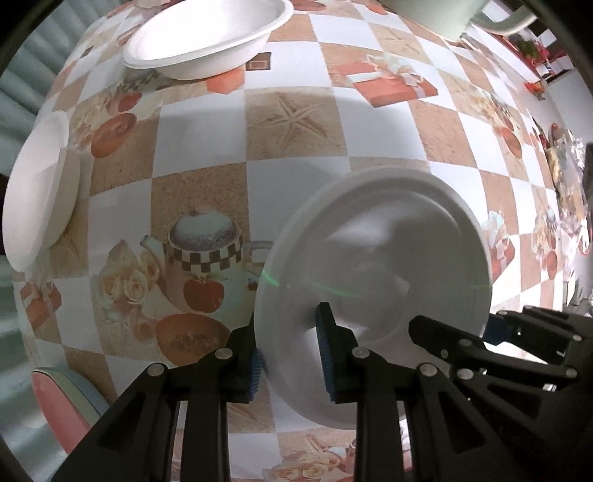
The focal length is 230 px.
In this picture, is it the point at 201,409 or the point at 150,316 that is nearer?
the point at 201,409

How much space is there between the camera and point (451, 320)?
98 mm

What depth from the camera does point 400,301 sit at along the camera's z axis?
0.11 metres

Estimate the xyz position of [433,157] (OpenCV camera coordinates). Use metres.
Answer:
(0.089, -0.059, 0.113)

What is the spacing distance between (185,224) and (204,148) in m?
0.04

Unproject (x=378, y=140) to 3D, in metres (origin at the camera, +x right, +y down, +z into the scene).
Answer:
(0.049, -0.063, 0.111)

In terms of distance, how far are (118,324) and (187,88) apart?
0.490 ft

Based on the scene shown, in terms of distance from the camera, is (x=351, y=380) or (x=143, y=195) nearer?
(x=351, y=380)

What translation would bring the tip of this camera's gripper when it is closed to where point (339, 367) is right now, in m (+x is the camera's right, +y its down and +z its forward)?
(0.016, 0.004, -0.062)

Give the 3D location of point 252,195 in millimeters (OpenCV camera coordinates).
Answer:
(-18, -27, 107)

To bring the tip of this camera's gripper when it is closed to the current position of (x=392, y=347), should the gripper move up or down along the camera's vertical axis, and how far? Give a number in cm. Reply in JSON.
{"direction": "down", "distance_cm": 1.9}

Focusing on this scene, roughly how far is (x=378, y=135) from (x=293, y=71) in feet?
0.22

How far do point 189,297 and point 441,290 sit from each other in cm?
13.2

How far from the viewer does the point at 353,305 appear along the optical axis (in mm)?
111

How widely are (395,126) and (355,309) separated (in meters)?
0.11

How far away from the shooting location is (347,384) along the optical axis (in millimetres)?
63

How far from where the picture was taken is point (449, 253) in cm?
9.7

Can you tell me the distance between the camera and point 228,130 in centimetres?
10.6

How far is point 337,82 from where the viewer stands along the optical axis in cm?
11.0

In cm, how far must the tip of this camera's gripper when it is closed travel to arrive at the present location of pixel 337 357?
6.0

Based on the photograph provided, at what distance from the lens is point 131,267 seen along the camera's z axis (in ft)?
0.33

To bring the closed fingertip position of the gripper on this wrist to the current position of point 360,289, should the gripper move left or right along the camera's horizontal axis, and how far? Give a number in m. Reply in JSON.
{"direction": "right", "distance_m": 0.035}

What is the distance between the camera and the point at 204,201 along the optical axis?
0.10 meters

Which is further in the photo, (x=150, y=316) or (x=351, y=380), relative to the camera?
(x=150, y=316)

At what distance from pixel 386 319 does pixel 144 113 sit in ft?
0.63
